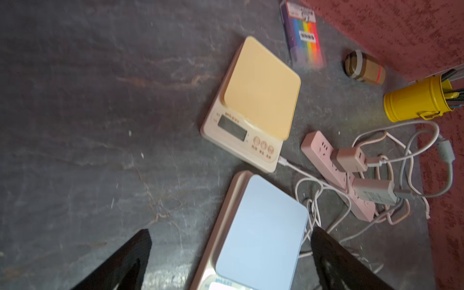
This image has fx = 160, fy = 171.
end effector tip to the yellow-topped scale at pixel (258, 90) distance	21 centimeters
the pink power strip at pixel (318, 148) ahead of fingertips along the approach axis	21 centimeters
side offset from the jaws to the blue-topped scale at pixel (261, 226)	4 centimeters right
the blue-topped scale at pixel (261, 226) depth along approach from the gripper tips	9 centimeters
L/R of the pink power strip at pixel (318, 148) w.r.t. gripper	right
